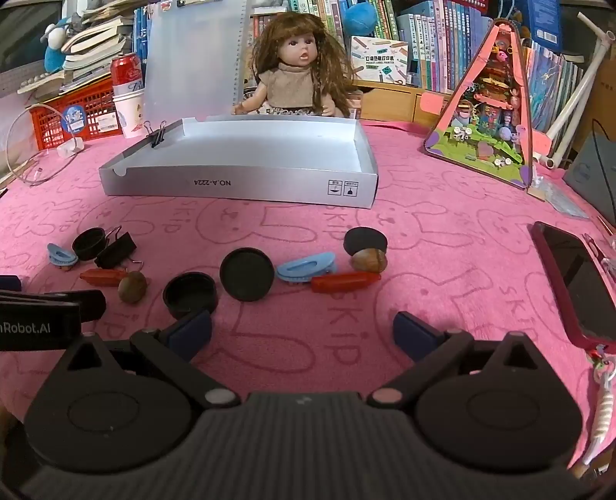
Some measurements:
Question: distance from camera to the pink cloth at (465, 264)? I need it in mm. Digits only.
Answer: 204

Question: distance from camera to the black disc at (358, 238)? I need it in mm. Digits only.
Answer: 216

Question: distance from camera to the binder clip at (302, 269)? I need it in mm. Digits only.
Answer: 183

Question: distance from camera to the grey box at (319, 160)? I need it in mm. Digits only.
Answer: 351

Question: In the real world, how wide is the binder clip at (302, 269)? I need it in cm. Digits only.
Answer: 1.6

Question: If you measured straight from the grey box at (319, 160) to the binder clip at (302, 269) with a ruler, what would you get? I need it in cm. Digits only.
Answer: 20.9

